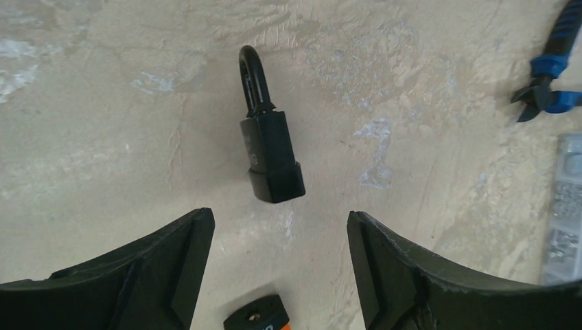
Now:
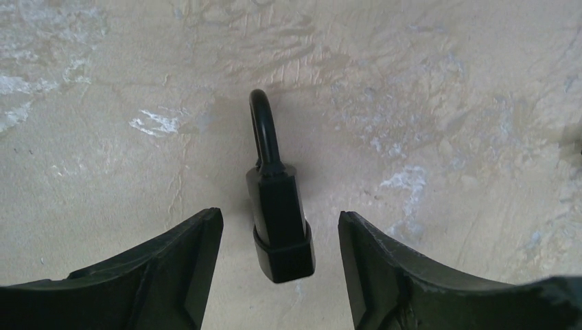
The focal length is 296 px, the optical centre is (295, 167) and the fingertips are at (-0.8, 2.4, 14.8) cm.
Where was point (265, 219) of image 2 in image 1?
[263, 147]
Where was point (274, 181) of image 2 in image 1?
[267, 116]
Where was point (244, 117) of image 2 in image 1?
[233, 77]
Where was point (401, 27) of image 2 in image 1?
out of view
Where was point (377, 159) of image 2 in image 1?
[348, 112]
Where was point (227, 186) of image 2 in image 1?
[221, 140]
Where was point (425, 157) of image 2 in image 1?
[388, 110]
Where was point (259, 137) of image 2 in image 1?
[252, 81]
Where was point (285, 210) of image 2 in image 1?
[278, 138]
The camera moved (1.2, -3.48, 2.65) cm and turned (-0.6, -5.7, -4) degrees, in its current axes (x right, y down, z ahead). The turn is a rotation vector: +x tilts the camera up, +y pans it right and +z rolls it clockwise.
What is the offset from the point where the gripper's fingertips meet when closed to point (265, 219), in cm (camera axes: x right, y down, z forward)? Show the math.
Same point in image 1: (263, 147)
Lens distortion: small
Without the rotation = (263, 147) rotated by (0.6, 5.7, 4) degrees = (294, 143)
Parallax in y = 143 - 219 = -76 px
Pixels from centre = 143 - 167 = -24 px
Depth = (focal length * move down - pixels from centre * move ahead) / parallax = (296 * (-3.48) - (-24) * 2.65) / (-76) = (-1030.08 - (-63.6)) / (-76) = -966.48 / (-76) = 12.7 cm
Right of the camera = (x - centre x) * depth / focal length = (265 - 295) * 12.7 / 296 = -1.3 cm
Down from the camera = (y - centre y) * depth / focal length = (219 - 167) * 12.7 / 296 = 2.2 cm
From the fingertips = (right, down, depth) - fingertips = (-1.3, 2.2, 12.7) - (-0.8, 2.4, 14.8) = (-0.5, -0.2, -2.1) cm
Between the fingers? maybe
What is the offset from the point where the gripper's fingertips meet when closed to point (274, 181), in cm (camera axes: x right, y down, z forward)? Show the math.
Same point in image 1: (267, 116)
Lens distortion: small
Without the rotation = (267, 116) rotated by (0.6, 5.7, 4) degrees = (300, 112)
Parallax in y = 112 - 181 = -69 px
Pixels from centre = 112 - 167 = -55 px
Depth = (focal length * move down - pixels from centre * move ahead) / parallax = (296 * (-3.48) - (-55) * 2.65) / (-69) = (-1030.08 - (-145.75)) / (-69) = -884.33 / (-69) = 12.8 cm
Right of the camera = (x - centre x) * depth / focal length = (274 - 295) * 12.8 / 296 = -0.9 cm
Down from the camera = (y - centre y) * depth / focal length = (181 - 167) * 12.8 / 296 = 0.6 cm
From the fingertips = (right, down, depth) - fingertips = (-0.9, 0.6, 12.8) - (-0.8, 2.4, 14.8) = (-0.1, -1.8, -2.0) cm
Between the fingers? no
